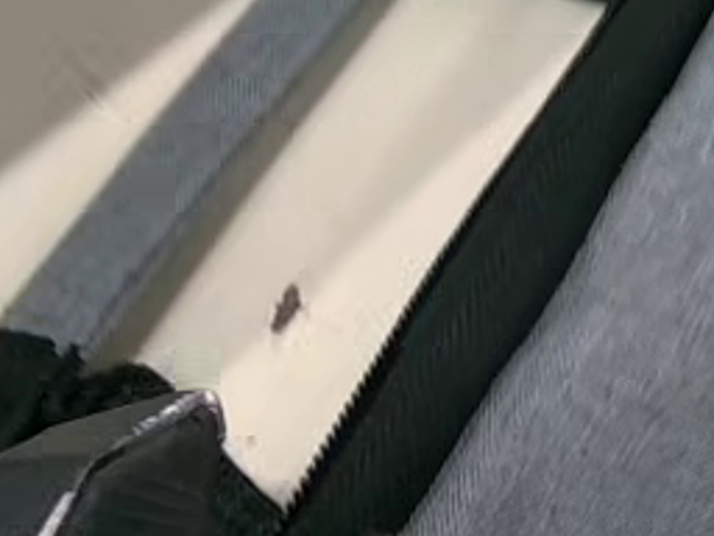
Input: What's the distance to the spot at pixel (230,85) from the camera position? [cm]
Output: 16.6 cm
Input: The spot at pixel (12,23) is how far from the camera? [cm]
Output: 17.4 cm
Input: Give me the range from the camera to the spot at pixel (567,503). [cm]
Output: 10.8 cm
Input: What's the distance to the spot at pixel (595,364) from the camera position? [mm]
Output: 115 mm
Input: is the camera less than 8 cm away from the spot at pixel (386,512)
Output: no
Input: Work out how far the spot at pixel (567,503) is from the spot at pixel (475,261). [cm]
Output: 3.1 cm
